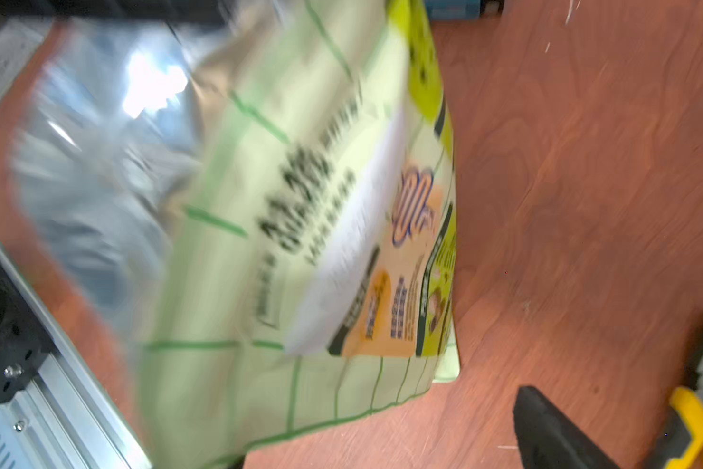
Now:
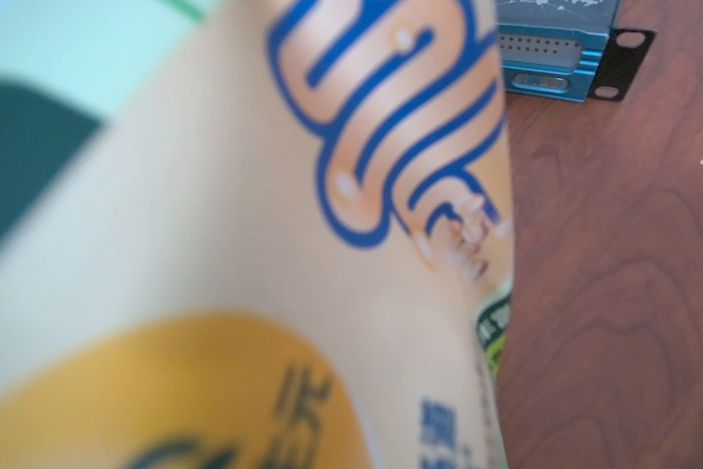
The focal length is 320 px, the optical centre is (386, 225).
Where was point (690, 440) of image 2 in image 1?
[534, 196]
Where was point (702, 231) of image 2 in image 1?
[544, 91]
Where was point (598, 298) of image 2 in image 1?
[492, 143]
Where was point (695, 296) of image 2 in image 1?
[539, 128]
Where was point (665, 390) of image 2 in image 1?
[524, 178]
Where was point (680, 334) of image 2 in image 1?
[532, 150]
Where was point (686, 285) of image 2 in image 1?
[535, 124]
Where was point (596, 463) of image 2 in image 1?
[494, 219]
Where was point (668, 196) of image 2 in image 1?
[528, 74]
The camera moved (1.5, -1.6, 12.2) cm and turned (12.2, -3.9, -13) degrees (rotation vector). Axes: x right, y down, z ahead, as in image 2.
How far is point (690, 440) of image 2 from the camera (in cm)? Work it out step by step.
In image 1: (534, 196)
Lens distortion: small, but non-square pixels can throw off triangulation
Estimated depth ≈ 12.3 cm
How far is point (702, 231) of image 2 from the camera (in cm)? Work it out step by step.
In image 1: (544, 91)
Lens distortion: small, but non-square pixels can throw off triangulation
Estimated depth ≈ 15.6 cm
